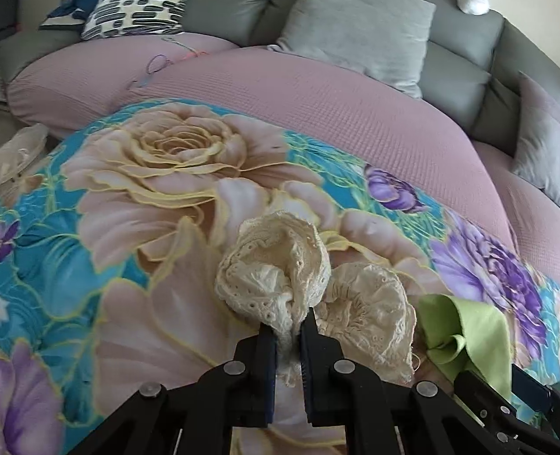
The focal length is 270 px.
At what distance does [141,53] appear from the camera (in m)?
0.500

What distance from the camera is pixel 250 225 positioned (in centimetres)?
13.8

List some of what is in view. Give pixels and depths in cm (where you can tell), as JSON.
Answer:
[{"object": "grey sofa", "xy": [452, 59], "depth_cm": 59.2}, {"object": "black-and-white patterned cushion", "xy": [139, 2]}]

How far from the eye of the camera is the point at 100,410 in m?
0.095

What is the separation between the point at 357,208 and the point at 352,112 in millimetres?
234

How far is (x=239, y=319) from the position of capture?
0.482 feet

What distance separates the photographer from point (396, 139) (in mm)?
363

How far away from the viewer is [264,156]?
0.254 meters

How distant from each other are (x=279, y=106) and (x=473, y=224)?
30.5cm

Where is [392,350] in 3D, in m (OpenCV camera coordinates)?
(0.054, 0.058, 0.112)

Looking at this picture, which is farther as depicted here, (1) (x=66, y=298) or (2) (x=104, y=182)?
(2) (x=104, y=182)

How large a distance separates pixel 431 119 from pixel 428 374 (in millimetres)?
538

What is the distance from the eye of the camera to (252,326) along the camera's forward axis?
14.6 cm

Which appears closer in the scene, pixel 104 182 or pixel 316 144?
pixel 104 182

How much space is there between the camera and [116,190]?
7.27 inches

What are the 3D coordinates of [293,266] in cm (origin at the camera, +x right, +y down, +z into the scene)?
(0.6, 1.7, 11.9)

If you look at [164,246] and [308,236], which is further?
[164,246]

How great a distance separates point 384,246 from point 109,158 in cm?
25.6
